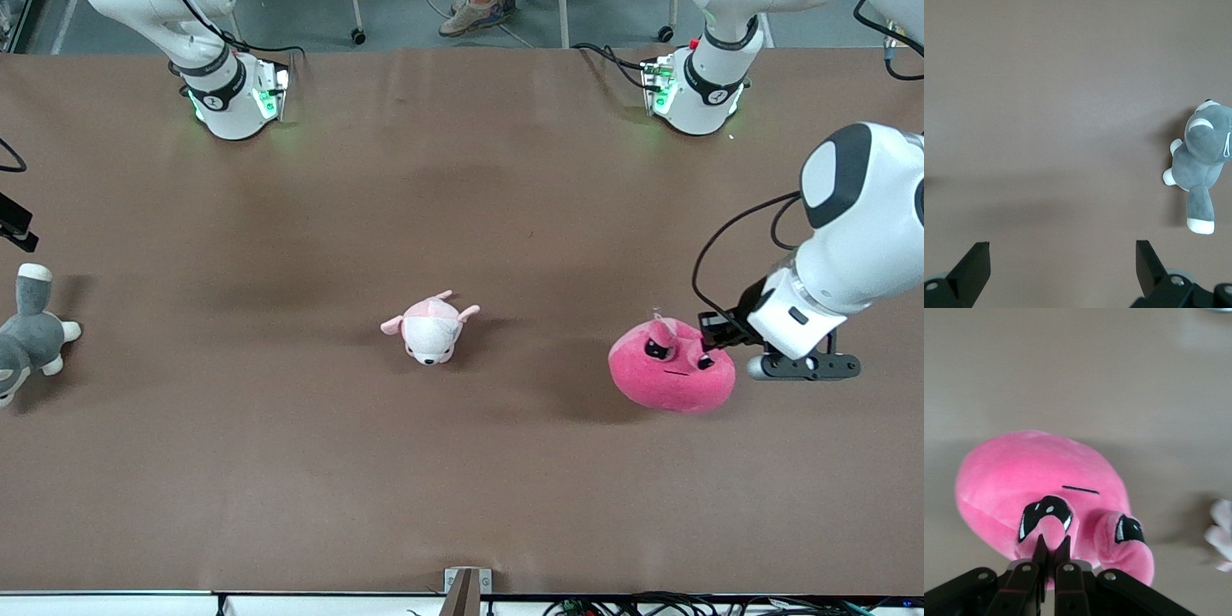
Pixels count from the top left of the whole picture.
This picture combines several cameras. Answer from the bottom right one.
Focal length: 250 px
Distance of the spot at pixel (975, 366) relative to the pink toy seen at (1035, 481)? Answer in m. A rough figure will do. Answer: approximately 0.29m
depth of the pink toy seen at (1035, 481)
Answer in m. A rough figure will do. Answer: approximately 0.21m
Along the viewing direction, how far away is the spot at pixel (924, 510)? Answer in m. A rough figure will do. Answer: approximately 0.40m
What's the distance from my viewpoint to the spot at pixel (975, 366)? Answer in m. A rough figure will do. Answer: approximately 0.40m
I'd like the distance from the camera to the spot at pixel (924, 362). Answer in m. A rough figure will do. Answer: approximately 0.38m
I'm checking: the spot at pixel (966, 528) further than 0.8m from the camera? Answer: no
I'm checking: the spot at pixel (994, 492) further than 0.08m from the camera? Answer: yes
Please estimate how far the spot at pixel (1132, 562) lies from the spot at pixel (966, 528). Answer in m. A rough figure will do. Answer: approximately 0.35m
